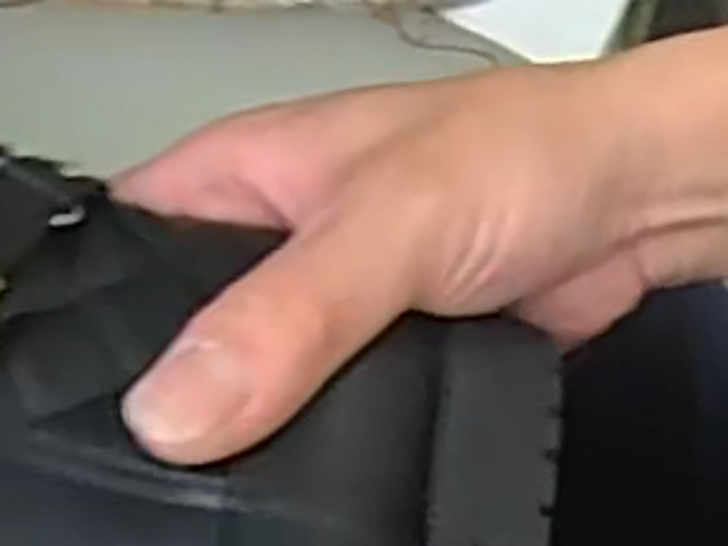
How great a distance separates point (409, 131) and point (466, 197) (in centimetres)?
2.4

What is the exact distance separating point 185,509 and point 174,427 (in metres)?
0.016

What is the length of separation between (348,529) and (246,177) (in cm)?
9.0

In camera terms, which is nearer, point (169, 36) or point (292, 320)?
point (292, 320)

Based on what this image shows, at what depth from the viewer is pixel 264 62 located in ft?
1.493

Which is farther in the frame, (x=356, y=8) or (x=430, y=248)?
(x=356, y=8)

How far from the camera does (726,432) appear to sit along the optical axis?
0.623 m

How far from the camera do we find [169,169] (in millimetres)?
335

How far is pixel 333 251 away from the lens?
0.932ft

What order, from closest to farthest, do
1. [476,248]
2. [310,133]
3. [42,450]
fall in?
1. [42,450]
2. [476,248]
3. [310,133]

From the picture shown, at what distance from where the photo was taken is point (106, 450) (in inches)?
10.72

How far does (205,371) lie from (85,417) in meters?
0.026

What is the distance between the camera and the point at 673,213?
1.097 feet

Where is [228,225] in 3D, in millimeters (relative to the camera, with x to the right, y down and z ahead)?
(-29, -10, 328)

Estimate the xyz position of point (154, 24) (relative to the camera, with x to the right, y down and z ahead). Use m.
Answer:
(-0.063, -0.075, 0.463)

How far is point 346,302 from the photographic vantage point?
279 millimetres

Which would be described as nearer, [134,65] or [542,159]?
[542,159]

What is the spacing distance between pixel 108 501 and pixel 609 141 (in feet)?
0.419

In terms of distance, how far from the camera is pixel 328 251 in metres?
0.285

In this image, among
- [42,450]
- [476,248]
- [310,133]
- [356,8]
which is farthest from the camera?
[356,8]

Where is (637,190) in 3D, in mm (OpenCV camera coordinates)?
(60, -18, 324)

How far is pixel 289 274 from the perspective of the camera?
10.99 inches

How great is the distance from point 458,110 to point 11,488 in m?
0.117
